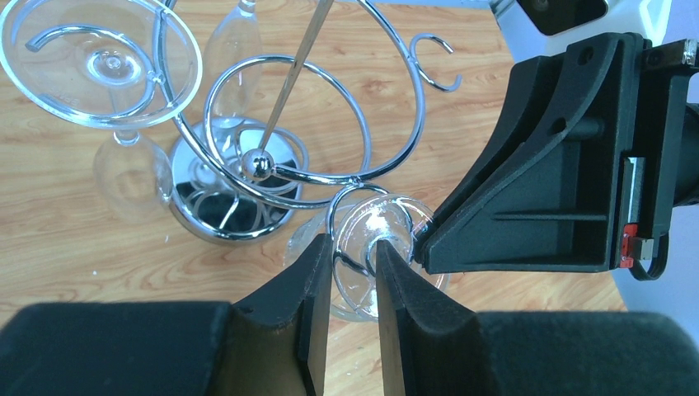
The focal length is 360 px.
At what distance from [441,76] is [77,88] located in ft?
1.803

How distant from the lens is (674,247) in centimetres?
61.9

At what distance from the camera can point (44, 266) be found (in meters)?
0.302

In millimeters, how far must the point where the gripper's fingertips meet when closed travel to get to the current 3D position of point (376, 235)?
12

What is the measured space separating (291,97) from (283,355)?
43.9 centimetres

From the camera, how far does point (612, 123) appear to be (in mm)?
146

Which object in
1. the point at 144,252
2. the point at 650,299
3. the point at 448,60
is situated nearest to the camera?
the point at 144,252

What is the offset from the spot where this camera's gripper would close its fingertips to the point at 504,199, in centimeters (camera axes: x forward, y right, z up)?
(0.3, 6.4, 2.0)

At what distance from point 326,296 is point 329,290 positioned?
12 millimetres

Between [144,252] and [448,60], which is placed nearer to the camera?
[144,252]

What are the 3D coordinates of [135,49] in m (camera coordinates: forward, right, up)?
(0.155, -0.097, 0.067)

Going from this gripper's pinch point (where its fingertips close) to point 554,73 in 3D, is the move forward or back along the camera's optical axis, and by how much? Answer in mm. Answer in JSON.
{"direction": "forward", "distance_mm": 25}

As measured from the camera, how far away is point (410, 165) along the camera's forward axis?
51.3 cm

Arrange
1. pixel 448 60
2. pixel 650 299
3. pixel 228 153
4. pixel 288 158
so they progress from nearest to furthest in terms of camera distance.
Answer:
pixel 228 153, pixel 288 158, pixel 448 60, pixel 650 299

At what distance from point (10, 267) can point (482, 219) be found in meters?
0.373

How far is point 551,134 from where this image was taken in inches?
5.90

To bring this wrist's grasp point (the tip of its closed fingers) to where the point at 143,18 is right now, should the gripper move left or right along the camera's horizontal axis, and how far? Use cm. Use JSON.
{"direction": "left", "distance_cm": 9.4}

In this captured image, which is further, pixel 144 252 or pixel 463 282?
pixel 463 282

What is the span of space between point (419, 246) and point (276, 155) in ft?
0.917

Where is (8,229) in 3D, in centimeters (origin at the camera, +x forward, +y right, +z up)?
(29.9, -29.5, -2.4)

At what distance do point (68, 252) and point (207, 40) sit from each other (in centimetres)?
27.7

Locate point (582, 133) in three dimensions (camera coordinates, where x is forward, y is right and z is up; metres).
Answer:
(0.147, 0.095, 0.029)

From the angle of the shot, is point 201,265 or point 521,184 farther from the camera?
point 201,265

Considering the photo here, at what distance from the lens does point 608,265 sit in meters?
0.153

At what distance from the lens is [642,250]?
0.149 metres

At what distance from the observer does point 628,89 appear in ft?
0.473

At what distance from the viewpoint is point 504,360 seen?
0.032m
